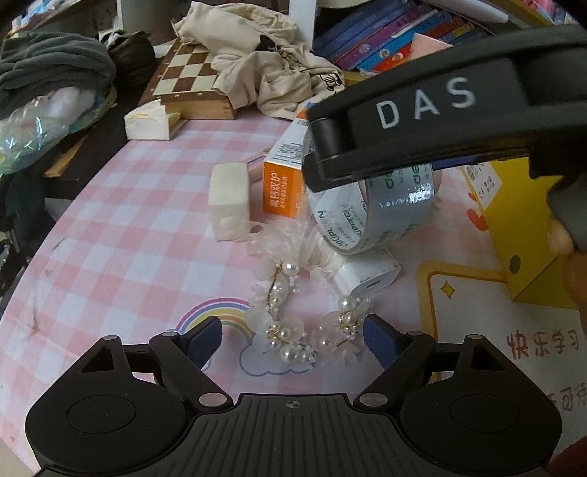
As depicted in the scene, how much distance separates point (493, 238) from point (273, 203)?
235 mm

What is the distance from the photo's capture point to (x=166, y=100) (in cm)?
30.7

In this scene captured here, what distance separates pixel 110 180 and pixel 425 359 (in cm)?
33.5

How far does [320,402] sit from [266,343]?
0.110 meters

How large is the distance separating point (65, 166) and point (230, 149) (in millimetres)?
238

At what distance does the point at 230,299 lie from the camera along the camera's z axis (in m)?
0.182

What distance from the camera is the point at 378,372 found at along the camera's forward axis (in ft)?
0.515

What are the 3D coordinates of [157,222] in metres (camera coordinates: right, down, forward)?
(-0.122, -0.028, 0.221)

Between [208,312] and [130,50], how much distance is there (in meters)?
0.423

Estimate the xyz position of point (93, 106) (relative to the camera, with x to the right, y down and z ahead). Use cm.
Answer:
(-29.5, -21.5, 27.6)

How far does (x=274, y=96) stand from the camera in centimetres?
33.7

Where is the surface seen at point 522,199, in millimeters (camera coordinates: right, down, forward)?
(219, -53, 191)

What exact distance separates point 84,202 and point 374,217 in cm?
29.3

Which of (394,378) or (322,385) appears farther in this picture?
(322,385)

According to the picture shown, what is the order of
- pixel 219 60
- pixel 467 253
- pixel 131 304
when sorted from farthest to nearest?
pixel 219 60, pixel 467 253, pixel 131 304

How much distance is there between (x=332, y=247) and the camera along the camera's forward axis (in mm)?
179

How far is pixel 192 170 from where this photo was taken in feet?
0.890

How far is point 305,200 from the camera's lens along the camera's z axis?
0.702ft

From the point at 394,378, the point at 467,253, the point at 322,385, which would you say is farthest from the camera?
the point at 467,253

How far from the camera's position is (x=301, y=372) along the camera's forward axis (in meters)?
0.155

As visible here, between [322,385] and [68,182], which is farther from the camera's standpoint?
[68,182]

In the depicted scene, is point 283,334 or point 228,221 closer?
point 283,334

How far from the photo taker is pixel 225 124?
0.340 m
